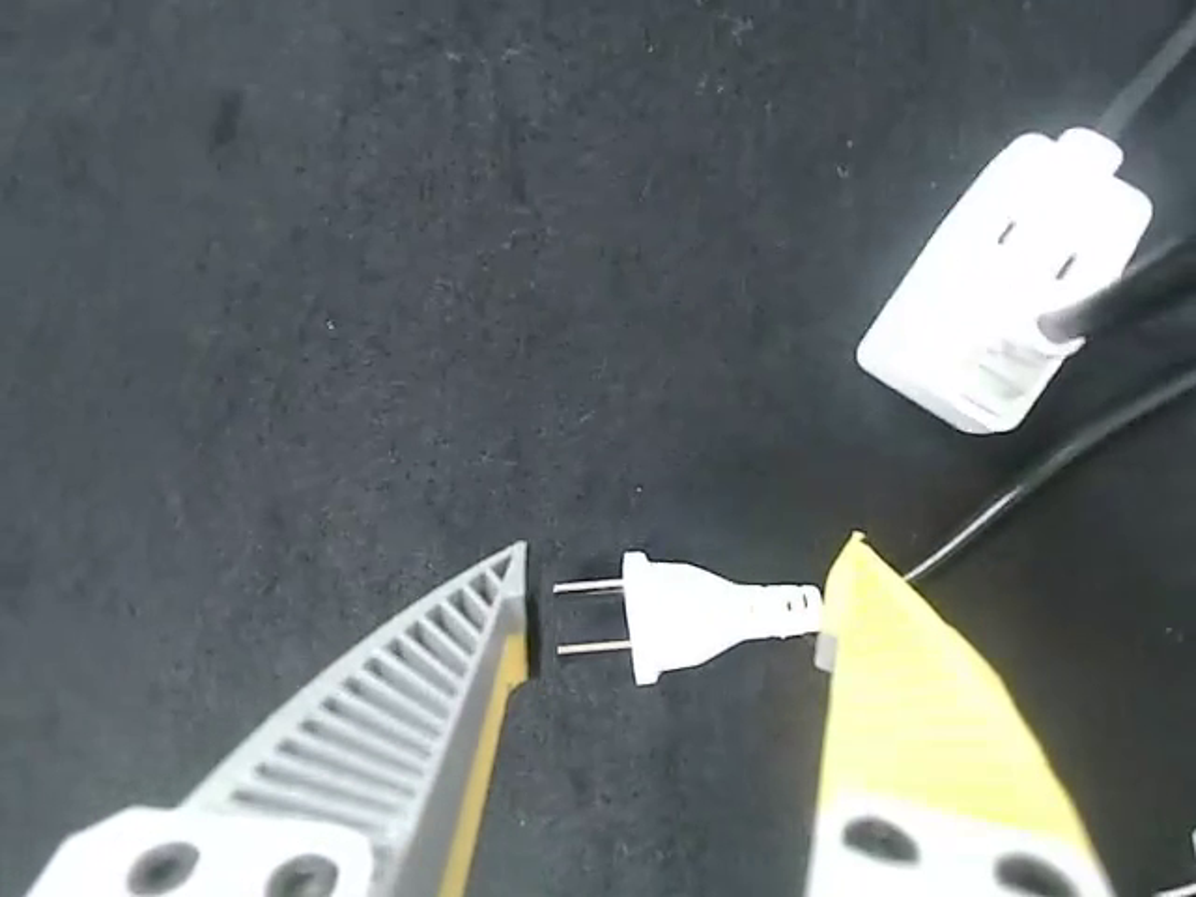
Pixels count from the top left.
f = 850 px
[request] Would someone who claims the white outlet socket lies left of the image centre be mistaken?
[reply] yes
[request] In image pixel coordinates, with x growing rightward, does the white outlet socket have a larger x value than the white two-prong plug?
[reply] yes
